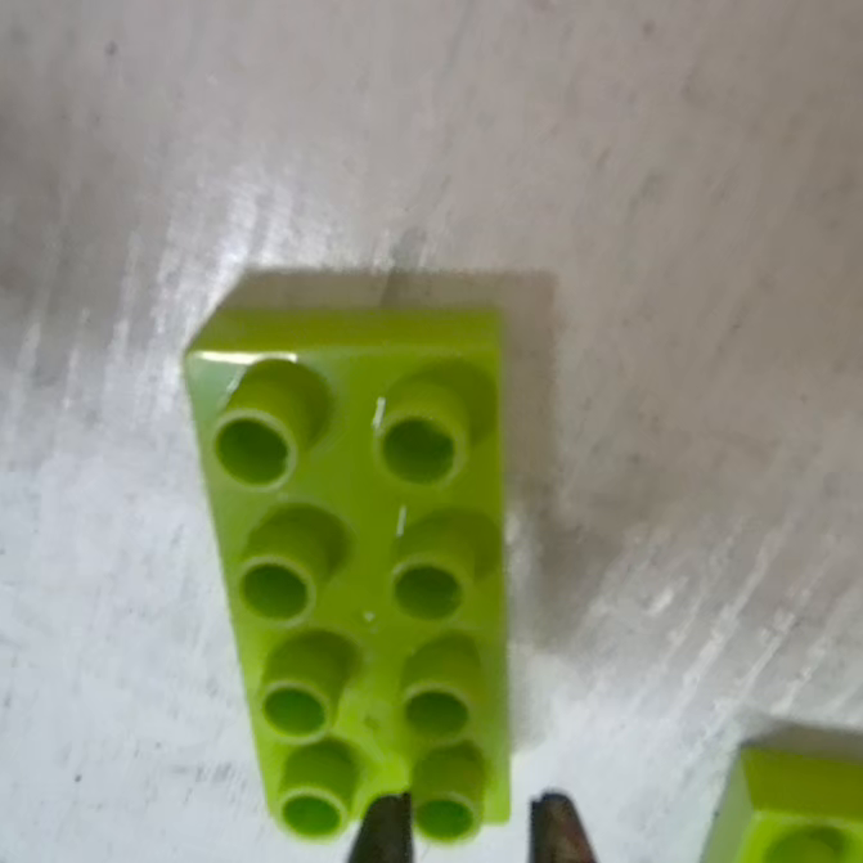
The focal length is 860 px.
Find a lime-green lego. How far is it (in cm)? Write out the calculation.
Pixel: (345, 403)
Opposite edges: (225, 578), (503, 573)
Size in the image = √((503 - 225)² + (578 - 573)²) = 278 px
Real size ≈ 3.1 cm
Depth = focal length × real size / size in the image = 860 × 3.1 / 278 = 9.6 cm
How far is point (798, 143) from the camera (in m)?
0.087
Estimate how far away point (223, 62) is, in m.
0.084
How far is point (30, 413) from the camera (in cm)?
10.1
